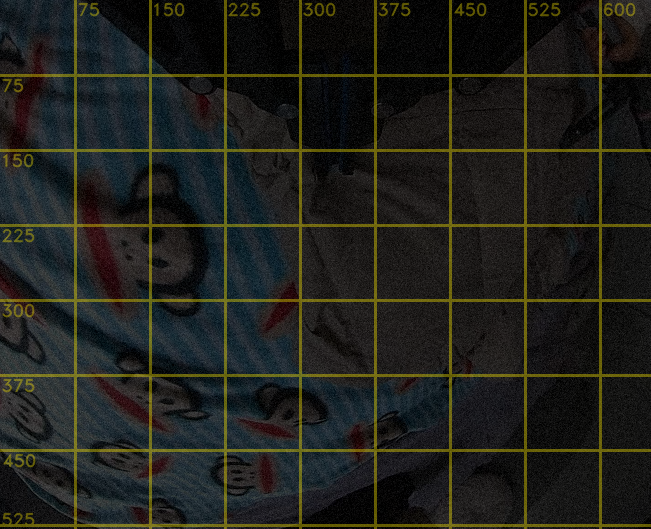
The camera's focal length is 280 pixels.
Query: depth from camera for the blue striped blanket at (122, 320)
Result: The blue striped blanket at (122, 320) sits about 0.123 meters away.
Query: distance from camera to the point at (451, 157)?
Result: Depth: 0.122 meters.
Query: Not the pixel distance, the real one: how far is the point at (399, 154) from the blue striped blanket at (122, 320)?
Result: 0.165 meters or so.
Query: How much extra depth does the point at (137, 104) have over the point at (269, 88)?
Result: Something like 0.030 meters.
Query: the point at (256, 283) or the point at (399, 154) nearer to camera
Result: The point at (399, 154), I think.
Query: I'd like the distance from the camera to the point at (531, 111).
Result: Looks like 0.140 meters.
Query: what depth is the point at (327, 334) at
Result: Estimated at 0.139 meters.
